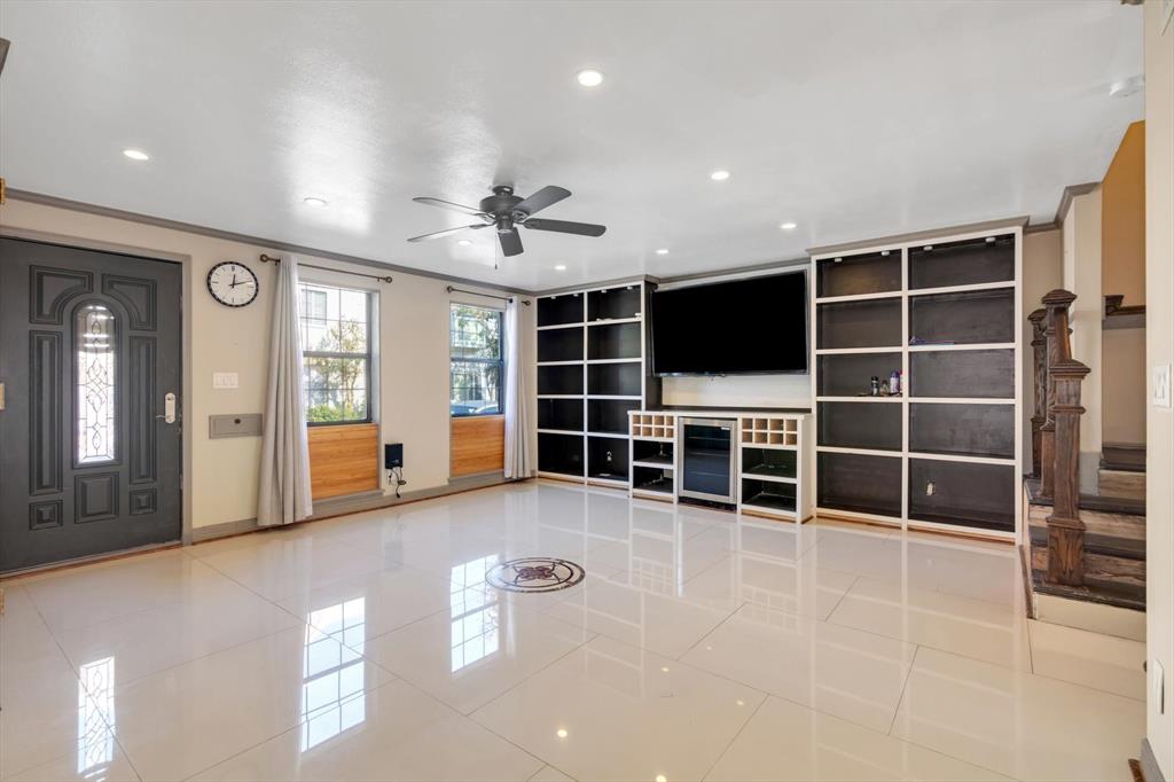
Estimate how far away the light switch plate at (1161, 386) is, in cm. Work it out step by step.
Opposite edges: (1160, 365), (1160, 408)
Real span ≈ 13.3 cm
Span in the image = 408 - 365 = 43 px
Focal length ≈ 550 px
Distance = focal length · real span / span in the image = 550 · 13.3 / 43 = 170.1 cm
